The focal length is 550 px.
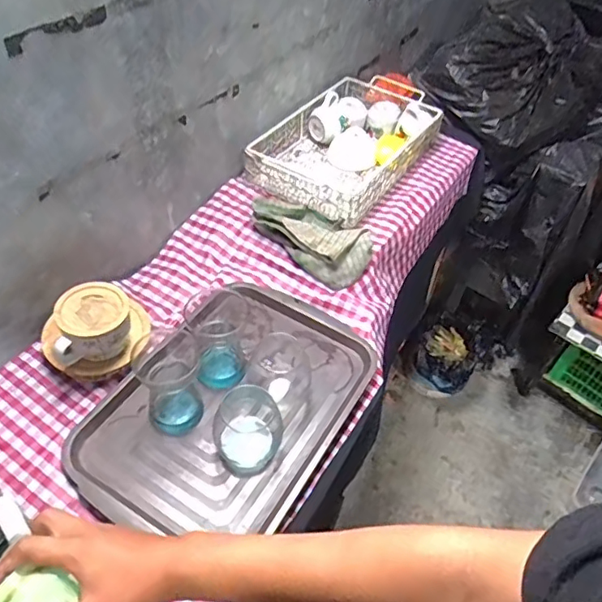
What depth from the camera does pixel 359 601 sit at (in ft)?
1.212

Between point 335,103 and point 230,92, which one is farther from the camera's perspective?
point 335,103

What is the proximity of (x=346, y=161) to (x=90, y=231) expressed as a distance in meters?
0.570

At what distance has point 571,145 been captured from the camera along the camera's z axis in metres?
1.295

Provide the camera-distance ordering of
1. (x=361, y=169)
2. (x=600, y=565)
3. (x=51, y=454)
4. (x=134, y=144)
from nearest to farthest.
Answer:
(x=600, y=565) < (x=51, y=454) < (x=134, y=144) < (x=361, y=169)

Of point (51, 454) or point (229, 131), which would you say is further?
point (229, 131)

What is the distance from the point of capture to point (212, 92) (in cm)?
96.0

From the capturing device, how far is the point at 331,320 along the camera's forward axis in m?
0.924

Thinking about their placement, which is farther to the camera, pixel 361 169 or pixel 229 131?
pixel 361 169

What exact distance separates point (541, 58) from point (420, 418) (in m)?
1.033

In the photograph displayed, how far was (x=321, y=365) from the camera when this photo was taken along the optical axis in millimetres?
869

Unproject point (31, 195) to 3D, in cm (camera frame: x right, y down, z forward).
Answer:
(-36.1, -14.2, 73.0)

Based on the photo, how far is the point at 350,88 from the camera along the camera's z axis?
1285mm

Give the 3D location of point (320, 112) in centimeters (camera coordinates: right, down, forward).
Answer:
(4.2, -41.5, 120.1)

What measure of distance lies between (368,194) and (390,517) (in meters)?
0.905

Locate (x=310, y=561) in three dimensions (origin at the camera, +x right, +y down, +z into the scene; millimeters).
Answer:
(7, 188, 394)

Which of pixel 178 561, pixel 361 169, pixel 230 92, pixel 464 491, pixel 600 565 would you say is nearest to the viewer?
pixel 600 565

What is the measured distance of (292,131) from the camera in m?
1.216

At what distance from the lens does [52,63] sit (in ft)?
2.214

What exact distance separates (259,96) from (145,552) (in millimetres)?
894

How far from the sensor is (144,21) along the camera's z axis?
76.4cm

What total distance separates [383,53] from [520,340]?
0.959 m

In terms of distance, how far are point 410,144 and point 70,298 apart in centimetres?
75.2
